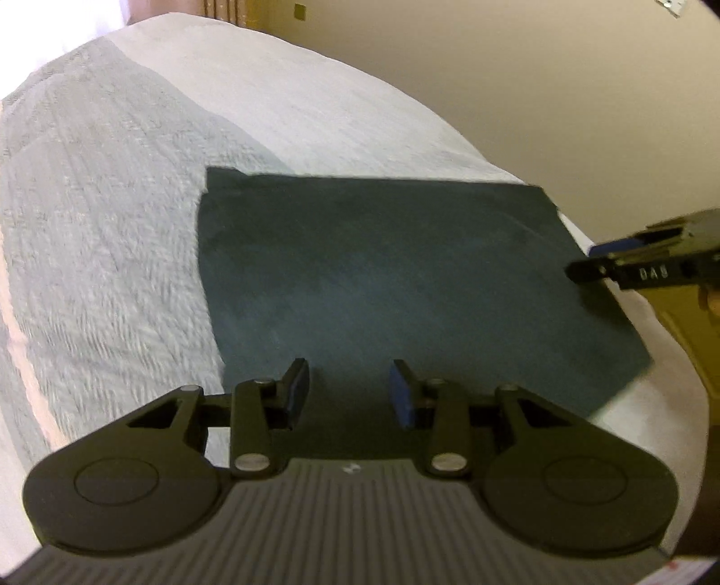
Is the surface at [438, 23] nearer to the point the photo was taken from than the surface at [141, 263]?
No
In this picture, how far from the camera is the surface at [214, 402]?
9.2 centimeters
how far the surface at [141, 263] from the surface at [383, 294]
18.8 centimeters
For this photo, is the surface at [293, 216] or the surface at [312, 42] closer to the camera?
The surface at [293, 216]
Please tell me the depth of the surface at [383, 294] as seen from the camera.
22.0 centimeters
